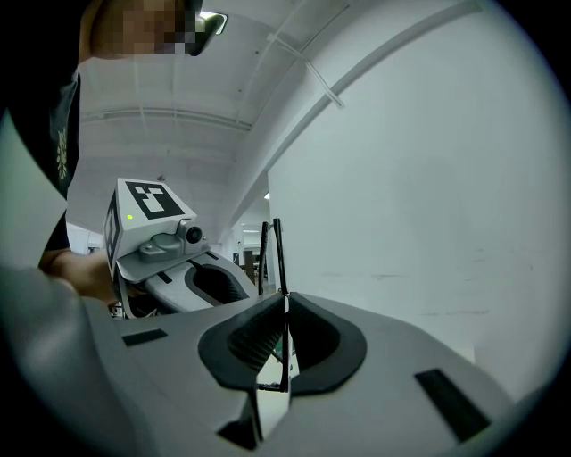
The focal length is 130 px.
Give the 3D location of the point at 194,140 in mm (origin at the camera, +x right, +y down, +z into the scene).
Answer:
(-2050, -1917, 2310)

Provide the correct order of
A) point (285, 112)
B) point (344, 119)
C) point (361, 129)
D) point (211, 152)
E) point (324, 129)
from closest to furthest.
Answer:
point (361, 129) < point (344, 119) < point (324, 129) < point (285, 112) < point (211, 152)

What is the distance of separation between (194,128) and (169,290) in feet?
10.849

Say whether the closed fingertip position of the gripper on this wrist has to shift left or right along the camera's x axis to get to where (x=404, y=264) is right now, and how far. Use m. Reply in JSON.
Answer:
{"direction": "right", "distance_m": 0.455}

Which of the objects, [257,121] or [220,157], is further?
[220,157]

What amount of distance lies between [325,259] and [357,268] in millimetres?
213

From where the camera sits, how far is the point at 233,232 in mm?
4313

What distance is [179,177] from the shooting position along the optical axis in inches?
130.37

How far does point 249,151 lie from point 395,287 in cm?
262.2

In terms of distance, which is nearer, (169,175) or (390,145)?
(390,145)

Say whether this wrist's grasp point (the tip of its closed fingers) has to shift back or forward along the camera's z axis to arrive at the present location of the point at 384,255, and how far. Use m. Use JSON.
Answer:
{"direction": "forward", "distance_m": 0.377}

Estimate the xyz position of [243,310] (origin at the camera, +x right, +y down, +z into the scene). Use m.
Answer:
(-0.028, 0.052, 0.075)

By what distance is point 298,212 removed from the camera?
3.318 feet

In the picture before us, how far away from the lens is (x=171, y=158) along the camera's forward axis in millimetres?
2571

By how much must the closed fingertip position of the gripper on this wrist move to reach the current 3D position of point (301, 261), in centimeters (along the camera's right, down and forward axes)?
(11.0, 20.1, 86.1)

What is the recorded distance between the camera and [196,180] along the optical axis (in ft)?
11.995

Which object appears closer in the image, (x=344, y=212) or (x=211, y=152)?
(x=344, y=212)

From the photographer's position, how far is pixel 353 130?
0.590 metres

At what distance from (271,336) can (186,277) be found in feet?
0.303

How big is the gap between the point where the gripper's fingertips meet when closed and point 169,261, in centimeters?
11.4

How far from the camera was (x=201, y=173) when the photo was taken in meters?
3.401

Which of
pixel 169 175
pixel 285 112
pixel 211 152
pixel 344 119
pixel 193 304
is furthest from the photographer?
pixel 169 175

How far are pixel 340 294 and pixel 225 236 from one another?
4637 mm

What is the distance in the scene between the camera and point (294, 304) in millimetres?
96

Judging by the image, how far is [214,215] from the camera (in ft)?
17.089

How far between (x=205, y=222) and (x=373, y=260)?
5675 millimetres

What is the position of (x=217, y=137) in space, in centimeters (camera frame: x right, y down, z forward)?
(-151.1, -193.9, 240.4)
